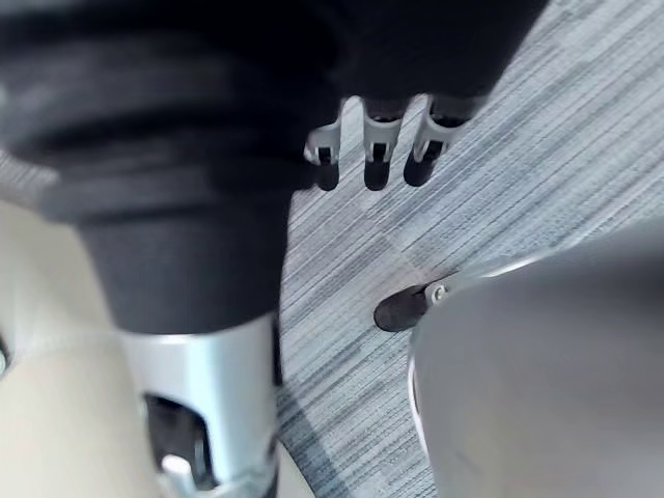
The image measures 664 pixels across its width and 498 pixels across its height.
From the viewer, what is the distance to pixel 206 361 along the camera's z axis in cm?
6.4

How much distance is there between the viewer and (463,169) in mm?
570

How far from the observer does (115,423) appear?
0.956ft

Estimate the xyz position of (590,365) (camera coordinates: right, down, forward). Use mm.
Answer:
(90, 35, 103)

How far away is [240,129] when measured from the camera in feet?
0.201

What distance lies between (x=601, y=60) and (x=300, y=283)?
67.2 cm

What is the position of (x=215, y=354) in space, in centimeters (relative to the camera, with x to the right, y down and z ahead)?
(-2.2, 1.9, 6.4)

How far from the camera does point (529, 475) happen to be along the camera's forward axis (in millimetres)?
103

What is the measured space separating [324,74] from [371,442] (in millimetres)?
559

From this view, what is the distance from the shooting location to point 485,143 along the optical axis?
1.865 feet

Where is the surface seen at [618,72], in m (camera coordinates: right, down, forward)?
(0.511, -0.326, 0.524)

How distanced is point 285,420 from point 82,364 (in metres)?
0.350

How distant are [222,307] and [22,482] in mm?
328

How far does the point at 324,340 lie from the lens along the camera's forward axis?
0.568 m

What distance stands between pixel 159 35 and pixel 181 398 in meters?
0.065

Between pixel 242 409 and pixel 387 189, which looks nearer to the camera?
pixel 242 409

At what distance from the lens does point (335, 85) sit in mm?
69

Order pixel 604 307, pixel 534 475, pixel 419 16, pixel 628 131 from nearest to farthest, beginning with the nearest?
pixel 419 16 → pixel 604 307 → pixel 534 475 → pixel 628 131

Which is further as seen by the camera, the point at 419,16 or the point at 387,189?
the point at 387,189

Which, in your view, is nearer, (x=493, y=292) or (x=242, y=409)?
(x=242, y=409)

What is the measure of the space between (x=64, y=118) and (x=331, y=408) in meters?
0.564

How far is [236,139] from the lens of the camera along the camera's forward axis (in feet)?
0.202

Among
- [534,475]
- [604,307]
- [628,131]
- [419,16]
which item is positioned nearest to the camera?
[419,16]
